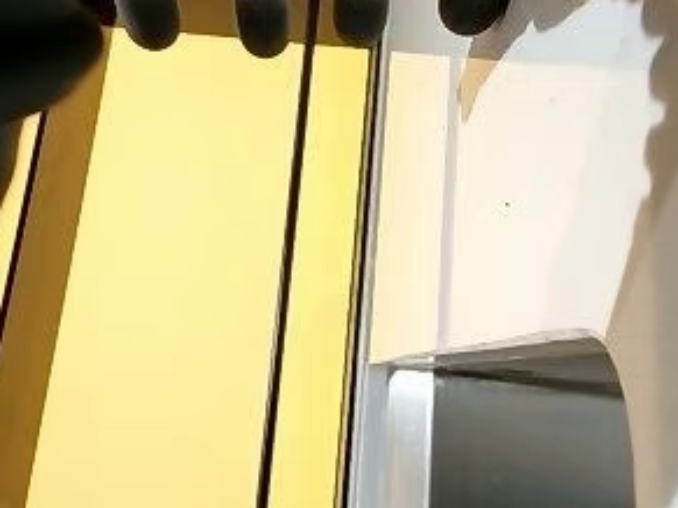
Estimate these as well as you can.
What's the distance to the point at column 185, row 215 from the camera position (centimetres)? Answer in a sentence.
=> Seen from the camera, the point at column 185, row 215 lies at a depth of 62.0 cm.
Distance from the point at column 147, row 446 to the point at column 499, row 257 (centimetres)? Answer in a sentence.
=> The 3D distance between the point at column 499, row 257 and the point at column 147, row 446 comes to 51.9 cm.
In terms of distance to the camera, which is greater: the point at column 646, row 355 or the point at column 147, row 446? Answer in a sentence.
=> Comparing how far the point at column 646, row 355 and the point at column 147, row 446 are from the camera, the farther is the point at column 147, row 446.
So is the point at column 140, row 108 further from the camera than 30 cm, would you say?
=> yes
